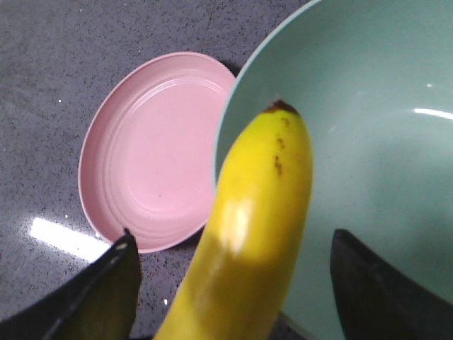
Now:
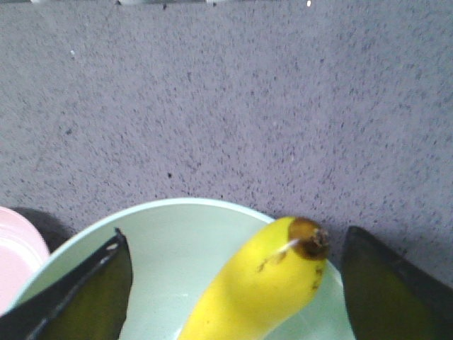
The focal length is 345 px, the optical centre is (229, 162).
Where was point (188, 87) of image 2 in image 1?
out of view
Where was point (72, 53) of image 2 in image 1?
out of view
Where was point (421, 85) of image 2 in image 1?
out of view
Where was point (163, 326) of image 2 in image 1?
[347, 130]
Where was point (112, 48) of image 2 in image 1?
out of view
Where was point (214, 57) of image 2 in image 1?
out of view
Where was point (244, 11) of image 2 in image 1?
out of view
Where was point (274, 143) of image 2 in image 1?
out of view
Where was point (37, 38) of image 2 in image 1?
out of view
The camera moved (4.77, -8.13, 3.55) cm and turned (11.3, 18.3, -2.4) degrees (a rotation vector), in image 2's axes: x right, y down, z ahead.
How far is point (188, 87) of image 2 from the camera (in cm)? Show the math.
Match in image 1: out of view, so can't triangulate
Estimated depth ~ 36.4 cm
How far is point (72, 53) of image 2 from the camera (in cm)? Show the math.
Match in image 1: out of view, so can't triangulate
Estimated depth ~ 42.6 cm
